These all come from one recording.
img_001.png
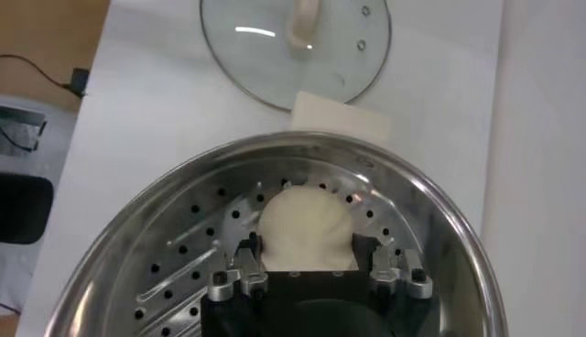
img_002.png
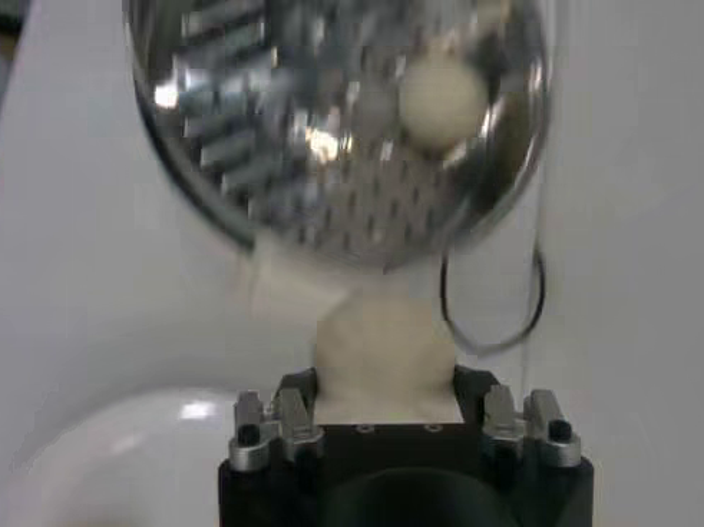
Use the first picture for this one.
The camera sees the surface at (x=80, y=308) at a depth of 16.6 cm.
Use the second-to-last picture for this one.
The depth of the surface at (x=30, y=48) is 100.5 cm.
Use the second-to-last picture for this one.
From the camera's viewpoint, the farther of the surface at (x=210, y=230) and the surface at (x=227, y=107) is the surface at (x=227, y=107).
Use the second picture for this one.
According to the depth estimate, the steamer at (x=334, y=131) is 37.1 cm from the camera.
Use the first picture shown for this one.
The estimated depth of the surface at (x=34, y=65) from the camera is 100.1 cm.
